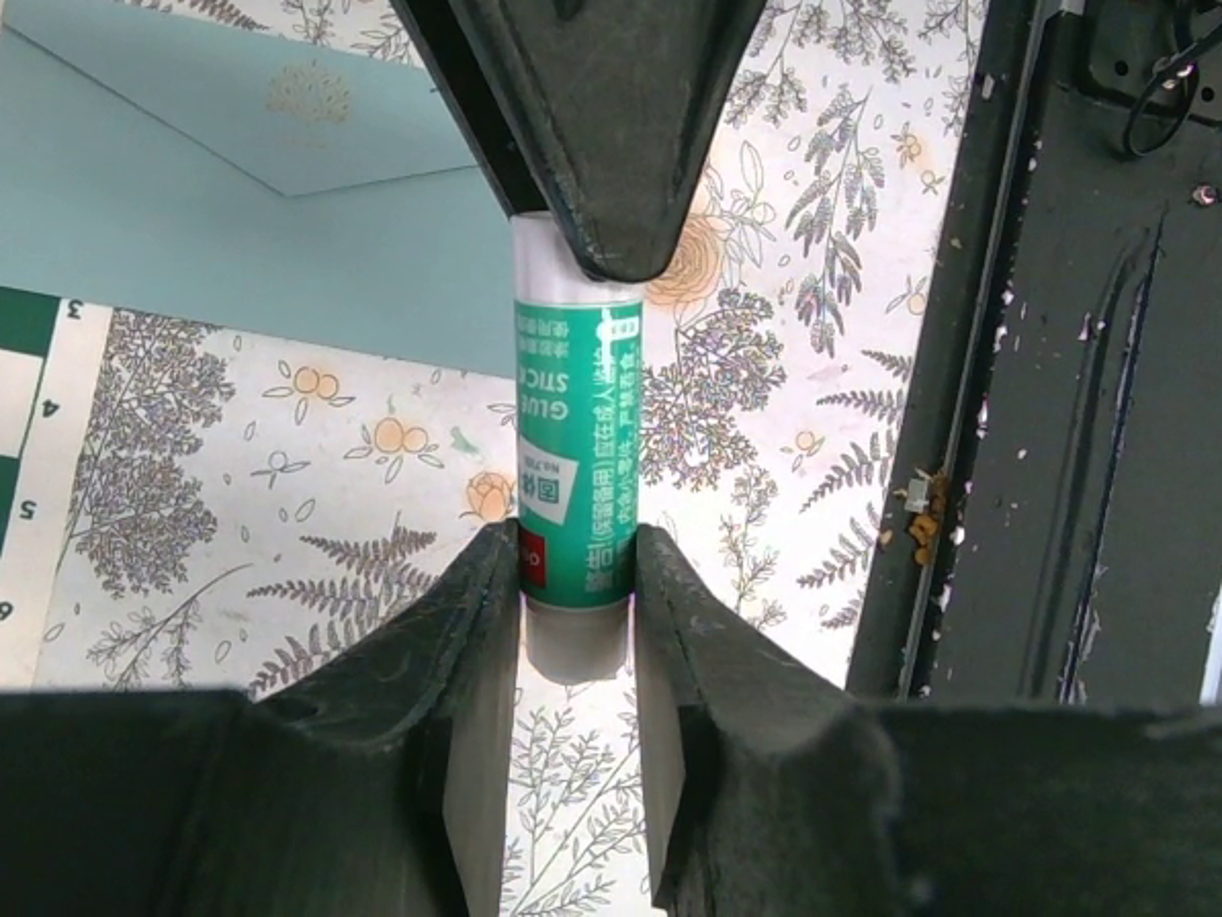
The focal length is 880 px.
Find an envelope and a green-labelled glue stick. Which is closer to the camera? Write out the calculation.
Envelope: pixel (226, 179), depth ≈ 32.3 cm
Green-labelled glue stick: pixel (576, 314), depth ≈ 12.6 cm
Depths: 12.6 < 32.3
Answer: green-labelled glue stick
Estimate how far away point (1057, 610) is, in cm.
36.0
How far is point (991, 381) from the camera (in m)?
0.358
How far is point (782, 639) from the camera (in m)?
0.348
